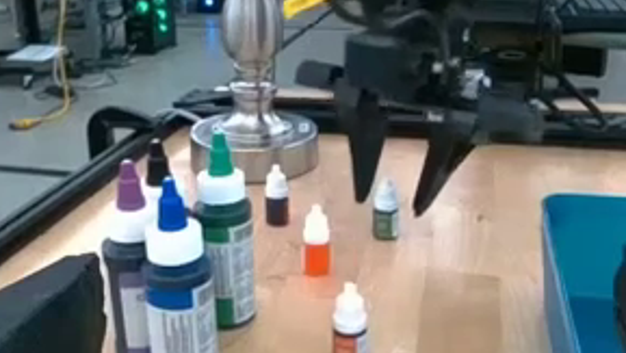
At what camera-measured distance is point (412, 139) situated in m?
0.731

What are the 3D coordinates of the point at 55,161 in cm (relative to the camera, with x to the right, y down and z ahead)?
(-105.6, -6.3, 283.1)

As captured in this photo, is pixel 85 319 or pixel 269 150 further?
pixel 269 150

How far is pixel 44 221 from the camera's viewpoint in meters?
0.547

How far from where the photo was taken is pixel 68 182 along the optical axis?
1.960ft

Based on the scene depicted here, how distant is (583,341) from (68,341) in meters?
0.376

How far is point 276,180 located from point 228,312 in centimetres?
16.8

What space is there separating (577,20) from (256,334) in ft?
2.268

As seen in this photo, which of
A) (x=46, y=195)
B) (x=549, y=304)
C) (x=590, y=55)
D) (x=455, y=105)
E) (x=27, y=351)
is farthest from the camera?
(x=590, y=55)

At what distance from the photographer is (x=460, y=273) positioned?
0.482 metres

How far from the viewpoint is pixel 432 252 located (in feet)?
1.667

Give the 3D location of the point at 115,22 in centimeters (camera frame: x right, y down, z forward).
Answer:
(-126.1, -98.4, 439.6)

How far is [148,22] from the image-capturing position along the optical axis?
14.638 ft

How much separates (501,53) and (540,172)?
0.152 meters

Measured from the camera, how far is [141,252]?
0.347m

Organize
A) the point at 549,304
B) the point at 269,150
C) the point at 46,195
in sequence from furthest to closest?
the point at 269,150 > the point at 46,195 > the point at 549,304

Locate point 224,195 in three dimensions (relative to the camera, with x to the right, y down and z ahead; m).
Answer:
(-0.050, 0.011, 0.393)

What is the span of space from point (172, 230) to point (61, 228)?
0.255 meters

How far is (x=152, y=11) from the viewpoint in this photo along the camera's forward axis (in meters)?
4.425

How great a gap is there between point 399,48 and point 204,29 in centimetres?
470.4

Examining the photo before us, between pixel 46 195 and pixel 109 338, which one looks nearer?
pixel 109 338

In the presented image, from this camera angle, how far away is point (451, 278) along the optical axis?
47.6 cm

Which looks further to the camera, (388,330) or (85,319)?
(388,330)
